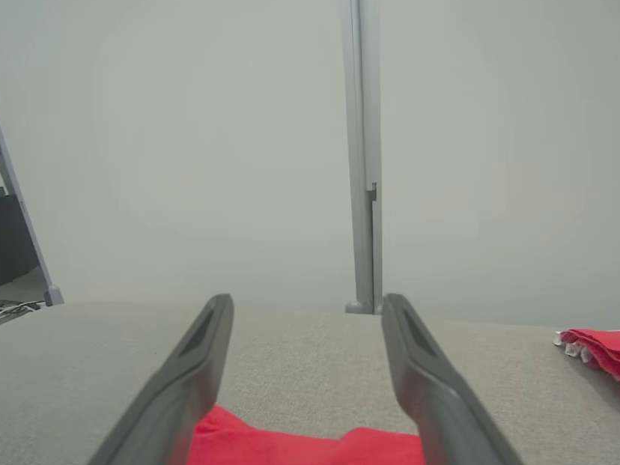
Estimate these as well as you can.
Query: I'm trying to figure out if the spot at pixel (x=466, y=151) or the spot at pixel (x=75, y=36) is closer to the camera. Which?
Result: spot at pixel (x=466, y=151)
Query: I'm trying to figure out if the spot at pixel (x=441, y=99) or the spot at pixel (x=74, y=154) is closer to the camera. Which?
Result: spot at pixel (x=441, y=99)
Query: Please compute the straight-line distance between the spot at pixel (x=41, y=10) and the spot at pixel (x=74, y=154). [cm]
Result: 32.9
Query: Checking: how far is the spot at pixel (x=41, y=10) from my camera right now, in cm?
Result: 87.6
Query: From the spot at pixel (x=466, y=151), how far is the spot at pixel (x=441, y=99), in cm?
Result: 9.8
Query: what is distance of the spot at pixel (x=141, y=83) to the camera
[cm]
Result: 84.4
